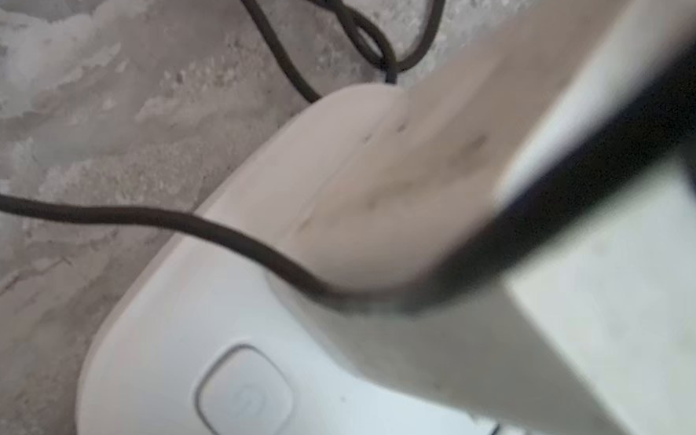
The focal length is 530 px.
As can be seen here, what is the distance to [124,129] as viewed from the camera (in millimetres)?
113

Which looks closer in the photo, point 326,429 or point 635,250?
point 635,250

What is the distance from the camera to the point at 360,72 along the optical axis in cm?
14.3

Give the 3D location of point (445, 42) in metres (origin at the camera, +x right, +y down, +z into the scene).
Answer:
(0.025, -0.044, 0.157)

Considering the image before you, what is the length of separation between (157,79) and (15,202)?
0.041 meters

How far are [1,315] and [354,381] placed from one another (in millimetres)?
73

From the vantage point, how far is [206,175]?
12.1 centimetres

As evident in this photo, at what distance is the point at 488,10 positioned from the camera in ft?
0.538

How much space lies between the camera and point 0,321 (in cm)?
9.7

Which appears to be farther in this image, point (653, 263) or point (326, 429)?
point (326, 429)

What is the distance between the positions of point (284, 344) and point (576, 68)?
60mm

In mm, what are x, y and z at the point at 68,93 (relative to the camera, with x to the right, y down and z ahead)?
(-62, -26, 108)

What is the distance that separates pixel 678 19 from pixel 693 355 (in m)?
0.028

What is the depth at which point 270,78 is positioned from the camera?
13.1cm

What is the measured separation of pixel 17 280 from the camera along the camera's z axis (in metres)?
0.100

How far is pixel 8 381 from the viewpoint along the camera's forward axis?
0.319 ft

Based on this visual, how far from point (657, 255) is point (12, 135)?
4.37 inches

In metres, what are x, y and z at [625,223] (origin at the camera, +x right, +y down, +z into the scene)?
(0.022, 0.001, 0.050)

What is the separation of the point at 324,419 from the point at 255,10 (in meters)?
0.090

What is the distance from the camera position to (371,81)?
144 millimetres
